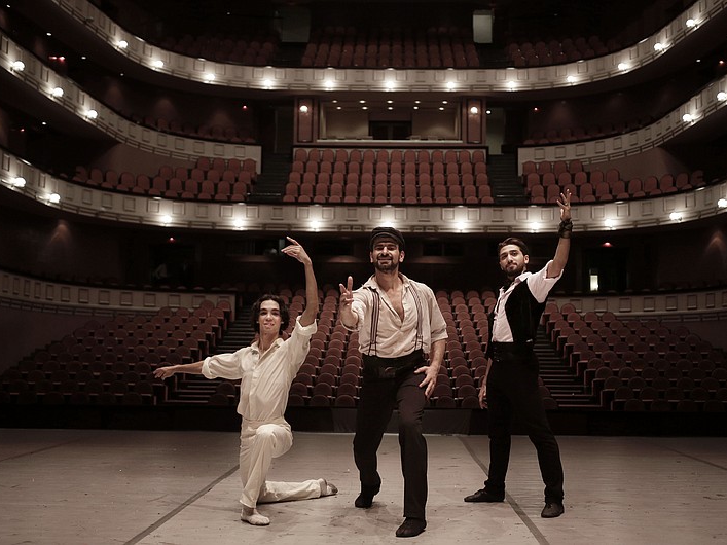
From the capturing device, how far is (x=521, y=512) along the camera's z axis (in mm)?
4501

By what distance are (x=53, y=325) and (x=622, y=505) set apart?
15.0 meters

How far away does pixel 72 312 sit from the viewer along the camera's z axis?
17663 millimetres

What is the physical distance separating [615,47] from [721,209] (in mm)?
8046

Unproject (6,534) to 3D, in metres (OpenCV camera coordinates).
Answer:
(-1.74, 1.28, 3.83)

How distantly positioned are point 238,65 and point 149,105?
2901mm

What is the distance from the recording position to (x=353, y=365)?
42.8 feet

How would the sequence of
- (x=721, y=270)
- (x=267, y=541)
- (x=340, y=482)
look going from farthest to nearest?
1. (x=721, y=270)
2. (x=340, y=482)
3. (x=267, y=541)

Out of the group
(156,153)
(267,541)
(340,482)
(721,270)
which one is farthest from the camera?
(156,153)

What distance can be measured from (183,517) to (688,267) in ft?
57.9

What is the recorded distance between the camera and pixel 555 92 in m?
22.8

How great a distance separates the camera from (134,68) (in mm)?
21581

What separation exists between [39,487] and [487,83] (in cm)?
1988

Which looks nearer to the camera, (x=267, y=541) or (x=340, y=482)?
(x=267, y=541)

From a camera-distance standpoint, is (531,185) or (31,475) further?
(531,185)

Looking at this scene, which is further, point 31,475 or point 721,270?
point 721,270

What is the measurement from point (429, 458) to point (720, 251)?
13232mm

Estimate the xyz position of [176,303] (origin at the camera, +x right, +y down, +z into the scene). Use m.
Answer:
(-4.51, 0.76, 18.87)

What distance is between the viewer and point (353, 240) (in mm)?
21386

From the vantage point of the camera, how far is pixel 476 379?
12.6 m

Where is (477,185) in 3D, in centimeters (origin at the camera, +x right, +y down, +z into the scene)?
(314, -239, 2133)

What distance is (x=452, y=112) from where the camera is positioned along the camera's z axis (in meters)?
25.2

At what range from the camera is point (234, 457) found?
7658mm
